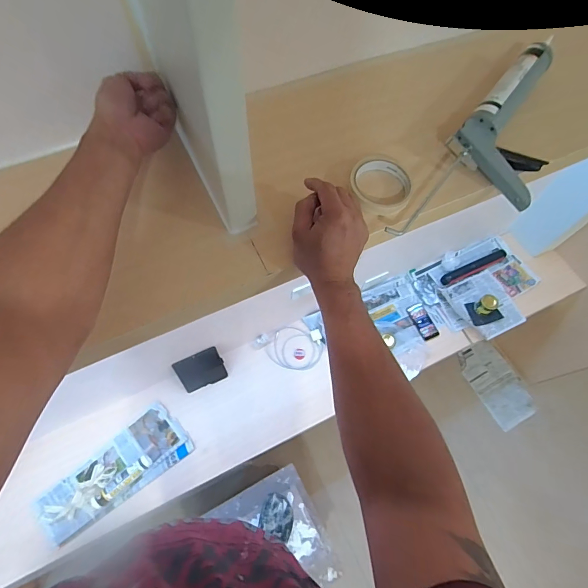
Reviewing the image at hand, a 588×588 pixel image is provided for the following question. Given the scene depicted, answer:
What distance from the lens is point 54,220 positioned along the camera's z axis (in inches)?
12.86

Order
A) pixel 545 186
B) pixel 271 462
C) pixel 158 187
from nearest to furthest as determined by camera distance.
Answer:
pixel 158 187
pixel 545 186
pixel 271 462

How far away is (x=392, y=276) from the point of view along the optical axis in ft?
5.014

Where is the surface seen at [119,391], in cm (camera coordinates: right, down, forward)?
(-61.1, 34.0, 125.7)

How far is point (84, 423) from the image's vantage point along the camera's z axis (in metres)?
1.216

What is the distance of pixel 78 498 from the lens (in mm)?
1174

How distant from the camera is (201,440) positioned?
4.244 ft

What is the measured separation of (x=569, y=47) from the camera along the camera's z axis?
0.597 meters

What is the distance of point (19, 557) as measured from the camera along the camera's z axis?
1119mm

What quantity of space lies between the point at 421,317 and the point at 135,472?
1212 millimetres

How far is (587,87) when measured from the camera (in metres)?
0.581

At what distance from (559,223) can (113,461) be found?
1889 mm

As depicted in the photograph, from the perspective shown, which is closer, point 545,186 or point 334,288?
point 334,288

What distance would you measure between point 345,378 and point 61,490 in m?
1.277

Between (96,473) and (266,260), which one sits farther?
(96,473)

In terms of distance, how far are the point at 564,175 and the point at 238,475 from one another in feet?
6.532

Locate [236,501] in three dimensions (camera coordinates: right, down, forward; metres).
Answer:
(-0.222, 0.803, 1.389)

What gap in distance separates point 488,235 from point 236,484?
169.9 centimetres

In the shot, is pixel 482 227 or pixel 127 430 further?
pixel 482 227

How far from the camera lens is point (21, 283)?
0.286m

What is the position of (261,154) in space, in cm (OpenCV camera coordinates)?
(-4.8, -20.3, 52.2)

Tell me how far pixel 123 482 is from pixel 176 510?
628 millimetres

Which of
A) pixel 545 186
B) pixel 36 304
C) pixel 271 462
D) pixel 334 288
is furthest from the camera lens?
pixel 271 462
